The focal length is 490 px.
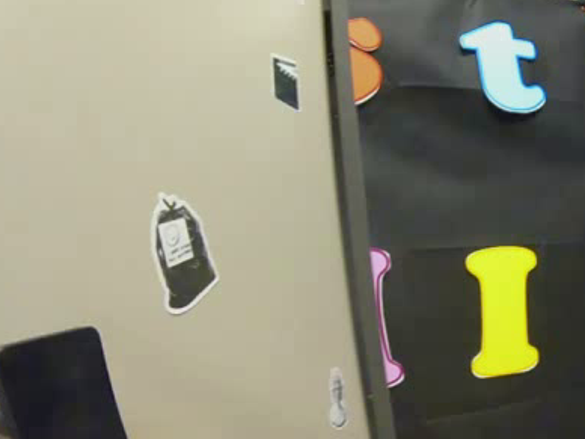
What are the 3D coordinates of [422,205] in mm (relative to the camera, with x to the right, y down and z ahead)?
(267, -36, 1004)

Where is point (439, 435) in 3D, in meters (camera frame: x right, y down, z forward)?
(0.309, 0.542, 0.953)

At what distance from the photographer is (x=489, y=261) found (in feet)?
3.23

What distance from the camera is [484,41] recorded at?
1.04 metres

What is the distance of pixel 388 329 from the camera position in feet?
3.24

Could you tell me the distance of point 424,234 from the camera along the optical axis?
3.276ft

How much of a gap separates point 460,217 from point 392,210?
0.14 metres

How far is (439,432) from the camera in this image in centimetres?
95.4

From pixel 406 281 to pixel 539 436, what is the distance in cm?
53.8

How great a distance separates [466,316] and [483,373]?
6.09 inches

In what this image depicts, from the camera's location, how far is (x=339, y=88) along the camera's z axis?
1.402 ft

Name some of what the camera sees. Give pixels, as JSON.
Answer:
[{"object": "dark bag-shaped sticker", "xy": [183, 254]}]

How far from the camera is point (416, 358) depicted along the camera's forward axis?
975 millimetres

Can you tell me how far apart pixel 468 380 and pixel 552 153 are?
62.4cm

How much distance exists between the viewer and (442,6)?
1061 millimetres
